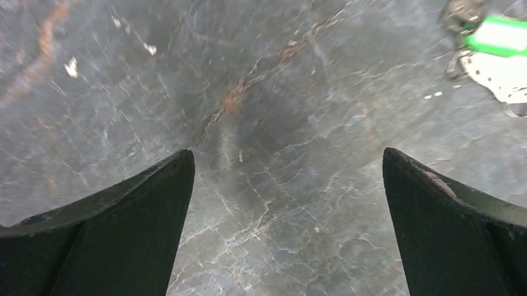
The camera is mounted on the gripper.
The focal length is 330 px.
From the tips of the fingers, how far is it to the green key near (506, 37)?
16.3 centimetres.
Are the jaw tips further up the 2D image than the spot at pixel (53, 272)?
Yes.
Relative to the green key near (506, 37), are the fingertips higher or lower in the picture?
Lower.
